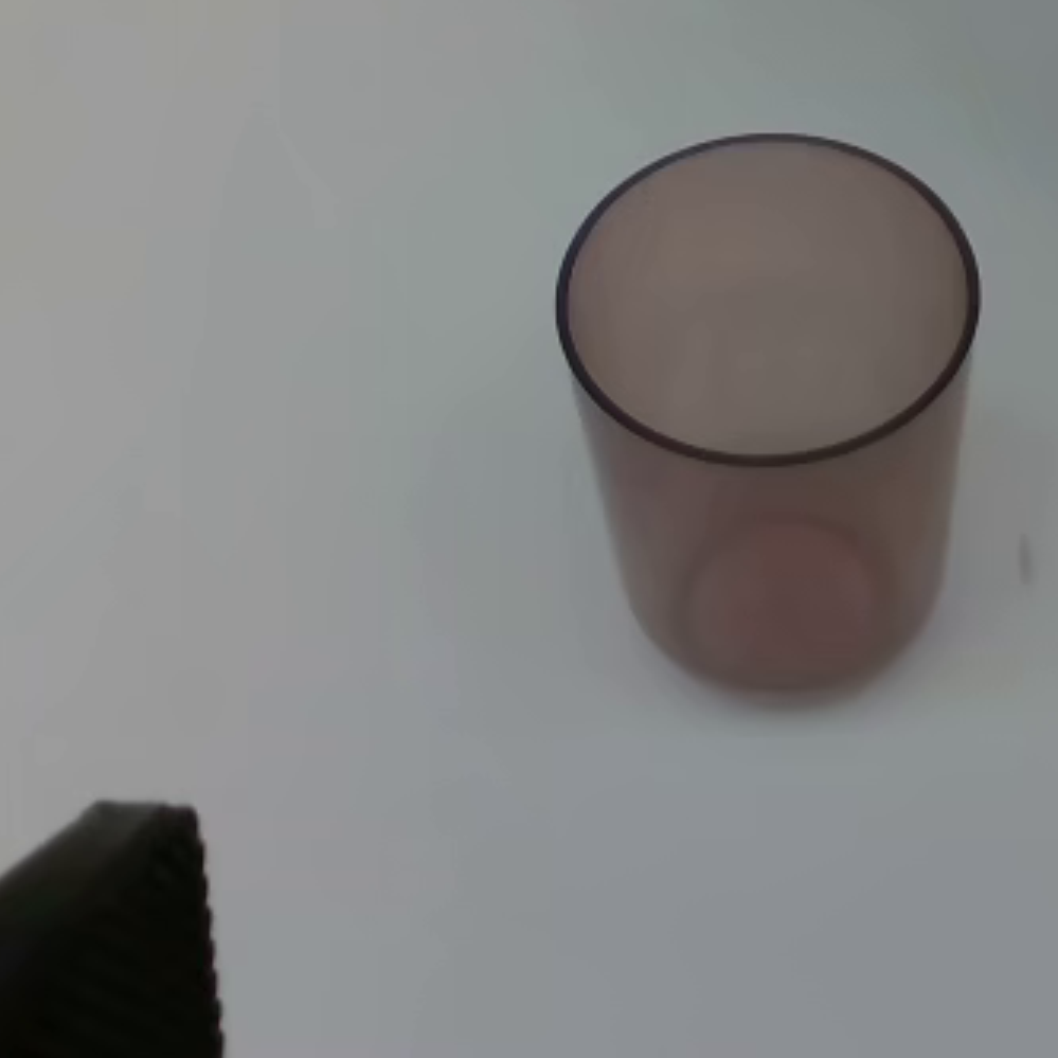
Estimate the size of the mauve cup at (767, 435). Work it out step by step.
Real span ≈ 10.9 cm
Endpoints: (767, 138), (767, 687)
Span in the image = 687 - 138 = 549 px
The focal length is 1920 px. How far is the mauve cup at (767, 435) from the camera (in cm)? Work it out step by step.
Distance from the camera = focal length × real span / span in the image = 1920 × 10.9 / 549 = 38.1 cm
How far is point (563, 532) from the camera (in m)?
0.41
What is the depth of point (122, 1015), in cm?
10.7
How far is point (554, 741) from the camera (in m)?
0.38
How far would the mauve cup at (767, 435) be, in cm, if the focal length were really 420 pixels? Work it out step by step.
Distance from the camera = focal length × real span / span in the image = 420 × 10.9 / 549 = 8.3 cm
